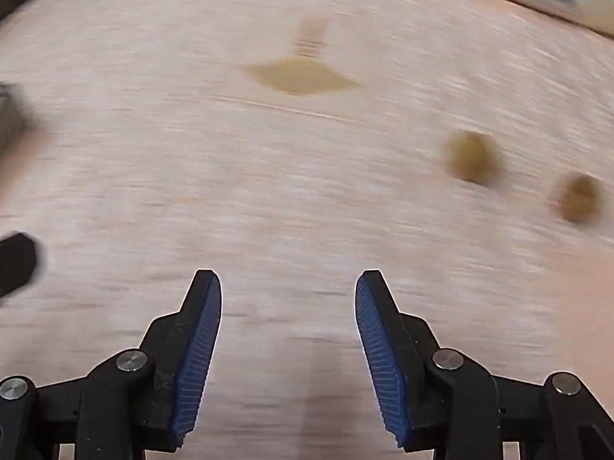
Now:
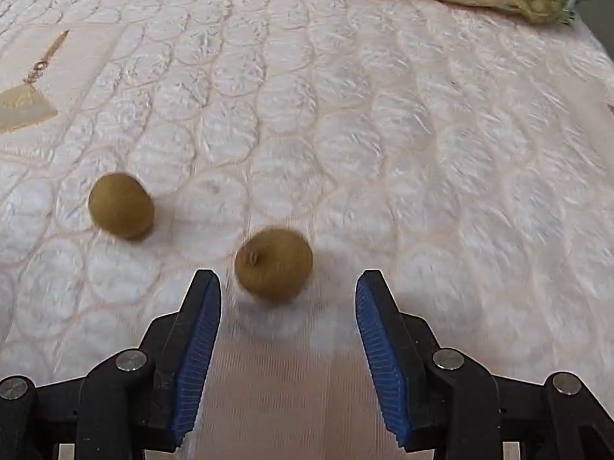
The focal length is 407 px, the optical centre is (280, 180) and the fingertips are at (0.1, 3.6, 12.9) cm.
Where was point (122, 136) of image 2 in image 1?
[435, 110]
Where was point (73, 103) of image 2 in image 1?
[370, 78]
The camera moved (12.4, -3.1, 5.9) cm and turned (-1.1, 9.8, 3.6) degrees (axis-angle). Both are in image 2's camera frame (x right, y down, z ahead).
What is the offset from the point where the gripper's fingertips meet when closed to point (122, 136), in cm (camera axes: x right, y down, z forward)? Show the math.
In image 1: (435, 110)
Lens distortion: too large to triangulate
Depth ≈ 18.5 cm
Right of the camera ≈ -7.6 cm
Down from the camera ≈ -2.1 cm
Offset = (right, down, depth) − fingertips = (-7.6, -2.1, 18.5) − (0.1, 3.6, 12.9) = (-7.7, -5.7, 5.6) cm
Would closing now pinch that exact spot? no
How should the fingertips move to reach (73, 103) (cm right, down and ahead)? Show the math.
In image 1: (370, 78)
Lens distortion: too large to triangulate
Depth ≈ 20.2 cm
Right of the camera ≈ -11.5 cm
Down from the camera ≈ -4.3 cm
Offset = (right, down, depth) − fingertips = (-11.5, -4.3, 20.2) − (0.1, 3.6, 12.9) = (-11.6, -7.9, 7.3) cm
Would closing now pinch that exact spot? no
